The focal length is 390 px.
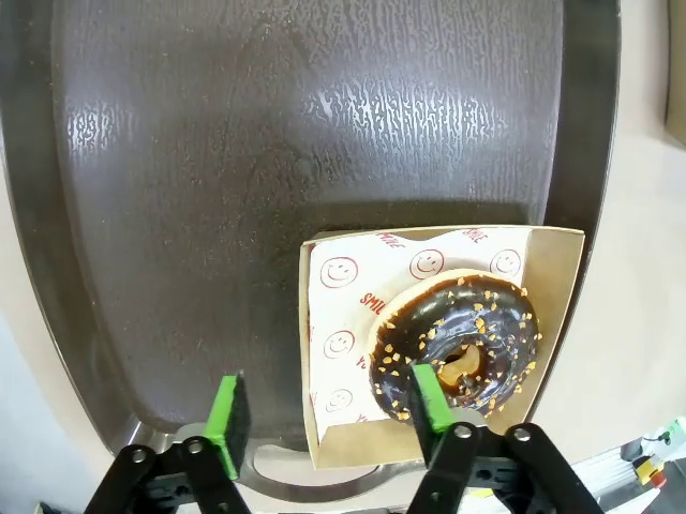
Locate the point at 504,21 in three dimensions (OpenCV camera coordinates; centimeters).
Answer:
(8.0, -11.5, 14.7)

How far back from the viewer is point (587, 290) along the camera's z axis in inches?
8.76

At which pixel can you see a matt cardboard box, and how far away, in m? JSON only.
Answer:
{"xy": [556, 289], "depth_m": 0.178}

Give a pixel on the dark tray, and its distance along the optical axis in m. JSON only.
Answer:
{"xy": [268, 161], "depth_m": 0.168}

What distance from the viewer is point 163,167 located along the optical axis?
6.43 inches

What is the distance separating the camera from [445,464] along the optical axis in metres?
0.088

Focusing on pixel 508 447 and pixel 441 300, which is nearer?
pixel 508 447

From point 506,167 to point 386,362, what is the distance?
112 mm

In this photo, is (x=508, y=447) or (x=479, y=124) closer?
(x=508, y=447)

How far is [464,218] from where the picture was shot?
0.619ft

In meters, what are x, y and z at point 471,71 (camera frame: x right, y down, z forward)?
(0.062, -0.089, 0.157)

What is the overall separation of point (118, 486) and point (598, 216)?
0.219 meters

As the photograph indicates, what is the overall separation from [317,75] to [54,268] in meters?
0.164

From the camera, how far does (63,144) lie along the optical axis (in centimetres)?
15.1

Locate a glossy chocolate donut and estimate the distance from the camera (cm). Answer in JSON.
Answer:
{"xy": [457, 349], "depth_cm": 18.5}

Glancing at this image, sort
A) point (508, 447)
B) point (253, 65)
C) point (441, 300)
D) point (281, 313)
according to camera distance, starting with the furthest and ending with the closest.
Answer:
point (281, 313)
point (441, 300)
point (253, 65)
point (508, 447)

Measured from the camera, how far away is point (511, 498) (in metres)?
0.093

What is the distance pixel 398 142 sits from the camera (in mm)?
170

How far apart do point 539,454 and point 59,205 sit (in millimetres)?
226

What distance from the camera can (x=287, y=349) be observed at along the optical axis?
21.3 cm
